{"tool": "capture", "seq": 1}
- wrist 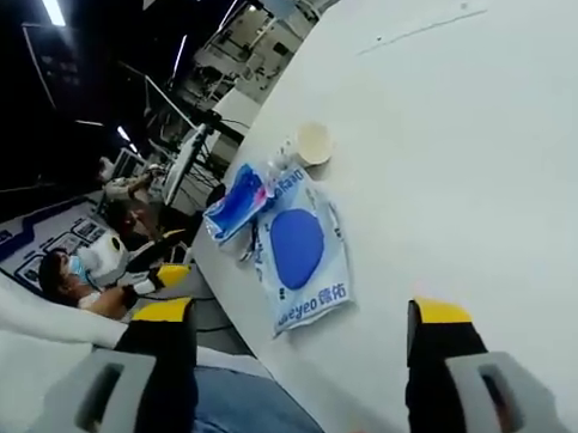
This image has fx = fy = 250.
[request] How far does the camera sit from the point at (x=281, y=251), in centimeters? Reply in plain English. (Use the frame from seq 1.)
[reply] The camera depth at the point at (x=281, y=251) is 31.8 cm.
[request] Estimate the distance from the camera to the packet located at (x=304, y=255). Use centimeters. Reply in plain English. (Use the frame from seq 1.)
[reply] The estimated depth of the packet located at (x=304, y=255) from the camera is 29.0 cm.
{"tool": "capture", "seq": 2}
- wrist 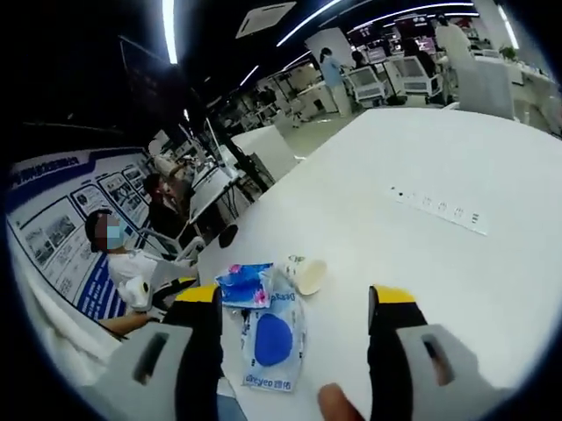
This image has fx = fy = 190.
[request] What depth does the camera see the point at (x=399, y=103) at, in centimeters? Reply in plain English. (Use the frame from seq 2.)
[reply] By my estimate, the point at (x=399, y=103) is 242.6 cm from the camera.
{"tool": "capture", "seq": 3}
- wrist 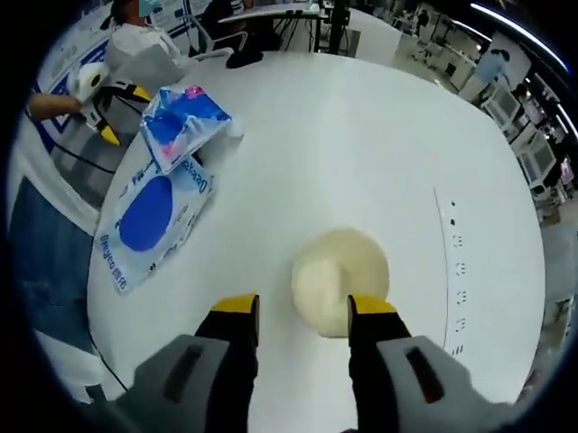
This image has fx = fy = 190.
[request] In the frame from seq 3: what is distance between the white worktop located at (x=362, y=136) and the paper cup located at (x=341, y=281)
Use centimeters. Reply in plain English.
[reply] The distance of the white worktop located at (x=362, y=136) from the paper cup located at (x=341, y=281) is about 23.7 cm.
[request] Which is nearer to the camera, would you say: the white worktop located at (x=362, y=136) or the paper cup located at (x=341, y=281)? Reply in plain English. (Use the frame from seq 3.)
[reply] Between the white worktop located at (x=362, y=136) and the paper cup located at (x=341, y=281), the lens is nearest to the paper cup.
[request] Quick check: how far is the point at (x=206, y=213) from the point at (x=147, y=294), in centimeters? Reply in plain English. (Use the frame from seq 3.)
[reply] The vector from the point at (x=206, y=213) to the point at (x=147, y=294) has a length of 13.6 cm.
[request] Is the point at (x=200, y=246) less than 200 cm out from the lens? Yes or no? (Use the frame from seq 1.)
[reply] Yes.
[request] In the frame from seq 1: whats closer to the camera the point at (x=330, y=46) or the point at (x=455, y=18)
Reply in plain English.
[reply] Checking the point at (x=330, y=46) against the point at (x=455, y=18), the one with less depth is the point at (x=455, y=18).
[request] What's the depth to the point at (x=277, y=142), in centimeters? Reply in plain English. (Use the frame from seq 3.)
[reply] The point at (x=277, y=142) sits 25.6 cm from the camera.
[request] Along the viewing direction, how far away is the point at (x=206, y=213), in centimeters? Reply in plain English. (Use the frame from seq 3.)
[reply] The depth of the point at (x=206, y=213) is 21.0 cm.
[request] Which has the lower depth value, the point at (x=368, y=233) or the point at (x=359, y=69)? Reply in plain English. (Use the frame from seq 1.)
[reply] Of the point at (x=368, y=233) and the point at (x=359, y=69), the lower depth value goes to the point at (x=368, y=233).
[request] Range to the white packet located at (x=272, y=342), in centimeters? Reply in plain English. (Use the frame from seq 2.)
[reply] The white packet located at (x=272, y=342) sits 26.8 cm from the camera.
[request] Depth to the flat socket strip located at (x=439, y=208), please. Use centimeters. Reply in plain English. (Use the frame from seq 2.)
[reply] The flat socket strip located at (x=439, y=208) lies at roughly 30.1 cm from the camera.
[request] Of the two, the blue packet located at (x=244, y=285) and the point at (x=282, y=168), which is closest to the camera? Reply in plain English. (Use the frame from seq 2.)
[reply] Between the blue packet located at (x=244, y=285) and the point at (x=282, y=168), the lens is nearest to the blue packet located at (x=244, y=285).
